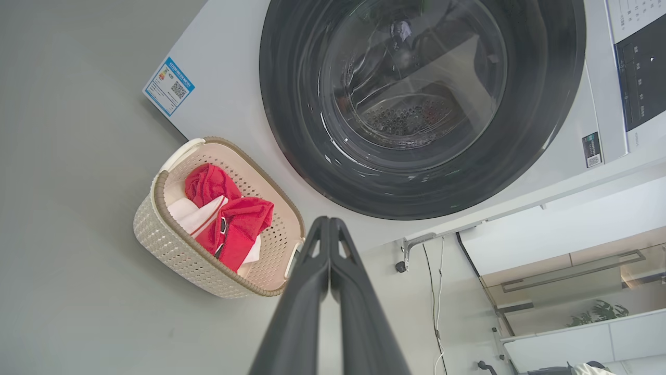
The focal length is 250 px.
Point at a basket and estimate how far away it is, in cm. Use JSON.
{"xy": [186, 250], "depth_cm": 35.7}
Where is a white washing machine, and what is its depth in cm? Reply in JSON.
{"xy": [431, 113], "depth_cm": 45.2}
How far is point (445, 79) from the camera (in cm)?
41.4
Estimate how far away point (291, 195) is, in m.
0.57
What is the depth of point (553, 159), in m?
0.41
